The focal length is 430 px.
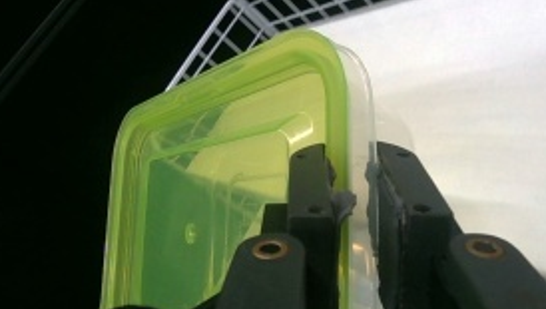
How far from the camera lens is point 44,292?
3.724ft

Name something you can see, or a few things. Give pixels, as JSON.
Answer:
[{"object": "green lid", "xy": [190, 206]}]

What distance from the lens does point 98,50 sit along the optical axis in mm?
1130

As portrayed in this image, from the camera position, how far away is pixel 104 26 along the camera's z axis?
1.13 meters

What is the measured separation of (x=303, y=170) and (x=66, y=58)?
1142 millimetres

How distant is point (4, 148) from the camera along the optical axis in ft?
3.44

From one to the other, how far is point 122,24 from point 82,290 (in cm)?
70.0

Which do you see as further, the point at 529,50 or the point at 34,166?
the point at 34,166

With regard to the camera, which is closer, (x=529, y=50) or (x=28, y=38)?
(x=529, y=50)

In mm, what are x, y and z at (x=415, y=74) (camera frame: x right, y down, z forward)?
(79, -44, 233)

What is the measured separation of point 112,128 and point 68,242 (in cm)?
30.9

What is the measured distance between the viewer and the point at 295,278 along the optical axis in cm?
6.5

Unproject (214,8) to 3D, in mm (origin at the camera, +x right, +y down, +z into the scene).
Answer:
(-168, -425, 1284)

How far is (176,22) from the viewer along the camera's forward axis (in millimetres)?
1230

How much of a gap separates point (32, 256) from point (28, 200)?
14.0 cm

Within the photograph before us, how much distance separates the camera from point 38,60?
3.482 ft

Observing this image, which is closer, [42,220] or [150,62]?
[42,220]

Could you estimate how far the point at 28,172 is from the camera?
1084mm
